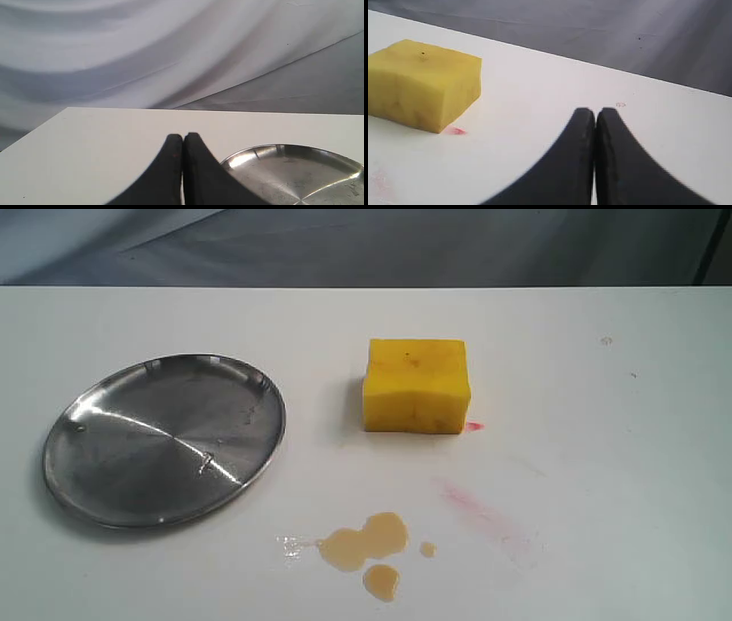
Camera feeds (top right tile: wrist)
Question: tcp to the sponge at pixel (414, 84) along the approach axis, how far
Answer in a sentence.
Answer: The fingertips would come level with the sponge at pixel (414, 84) after a forward move of 9.8 in.

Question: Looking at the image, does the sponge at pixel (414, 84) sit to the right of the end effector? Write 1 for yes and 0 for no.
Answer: 0

